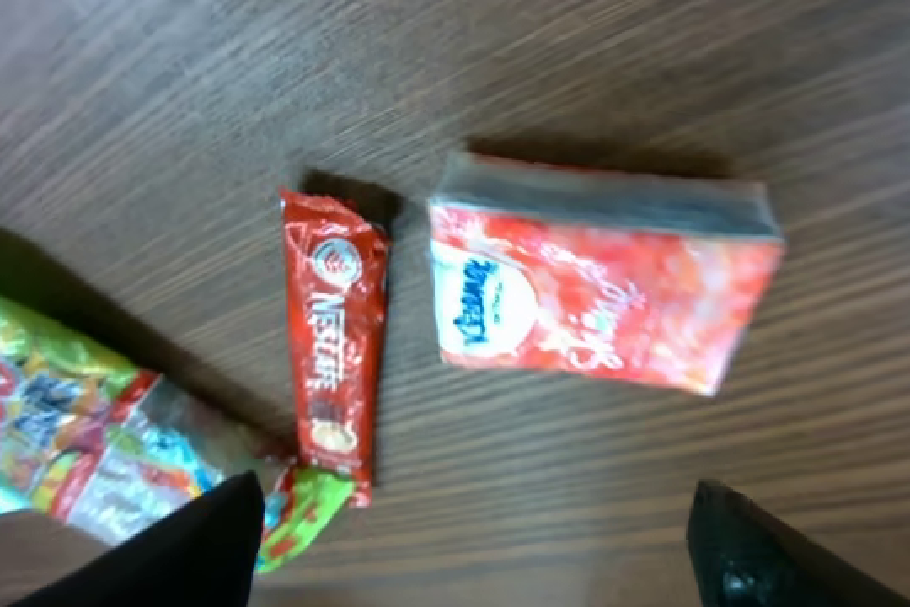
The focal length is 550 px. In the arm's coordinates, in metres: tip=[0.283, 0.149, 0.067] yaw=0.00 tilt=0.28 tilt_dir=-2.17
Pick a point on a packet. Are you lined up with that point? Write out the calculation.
Packet: at (602, 268)
Spot straight below the gripper: (509, 318)
Offset right in the image ≈ 0.020 m
Offset up in the image ≈ 0.017 m
Image right, in the arm's axes = (cos(yaw), sin(yaw)) = (cos(0.00), sin(0.00)) = (1.000, 0.000)
Image up, in the arm's axes = (-sin(yaw), cos(yaw)) = (0.000, 1.000)
Move = offset right × image right + offset up × image up = 0.020 × (1.000, 0.000) + 0.017 × (0.000, 1.000) = (0.020, 0.017) m
Target = tip + move = (0.283, 0.149) + (0.020, 0.017) = (0.303, 0.166) m
Length of the move = √(0.020² + 0.017²) = 0.026 m
Lined up (within 0.02 m)? 0.026 ≥ 0.02, so no
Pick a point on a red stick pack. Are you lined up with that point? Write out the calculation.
Red stick pack: at (336, 245)
Spot straight below the gripper: (509, 318)
Offset right in the image ≈ -0.051 m
Offset up in the image ≈ 0.004 m
Image right, in the arm's axes = (cos(yaw), sin(yaw)) = (cos(0.00), sin(0.00)) = (1.000, 0.000)
Image up, in the arm's axes = (-sin(yaw), cos(yaw)) = (0.000, 1.000)
Move = offset right × image right + offset up × image up = -0.051 × (1.000, 0.000) + 0.004 × (0.000, 1.000) = (-0.051, 0.004) m
Target = tip + move = (0.283, 0.149) + (-0.051, 0.004) = (0.232, 0.153) m
Length of the move = √((-0.051)² + 0.004²) = 0.051 m
Lined up (within 0.02 m)? 0.051 ≥ 0.02, so no
